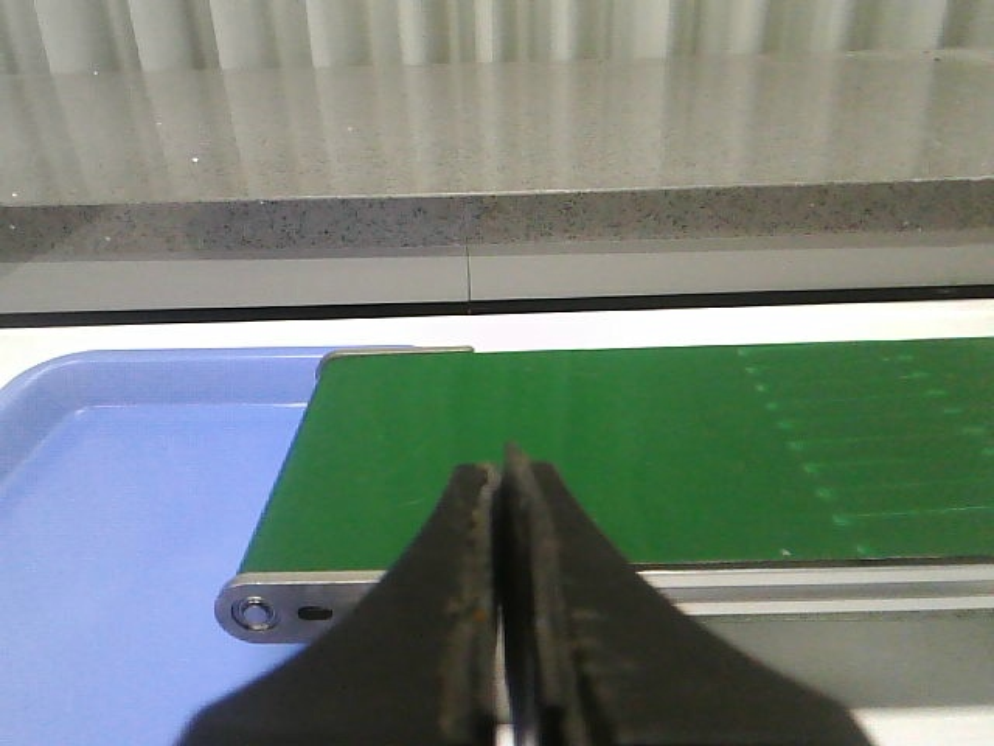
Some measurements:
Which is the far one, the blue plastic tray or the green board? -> the blue plastic tray
